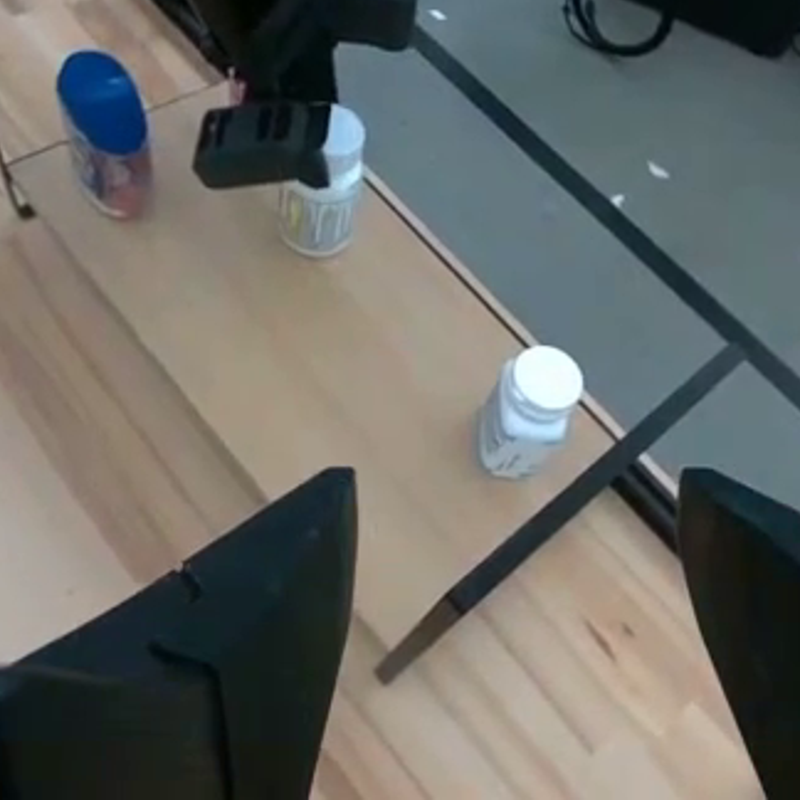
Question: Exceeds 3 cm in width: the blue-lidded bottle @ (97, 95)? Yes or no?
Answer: Yes.

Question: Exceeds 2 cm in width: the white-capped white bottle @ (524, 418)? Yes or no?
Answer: Yes.

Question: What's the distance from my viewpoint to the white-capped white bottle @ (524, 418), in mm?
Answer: Looks like 433 mm.

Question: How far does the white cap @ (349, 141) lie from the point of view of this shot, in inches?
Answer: About 18.5 in.

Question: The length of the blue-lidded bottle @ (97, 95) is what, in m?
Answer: Roughly 0.102 m.

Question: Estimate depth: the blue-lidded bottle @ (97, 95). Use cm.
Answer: 44.9 cm.

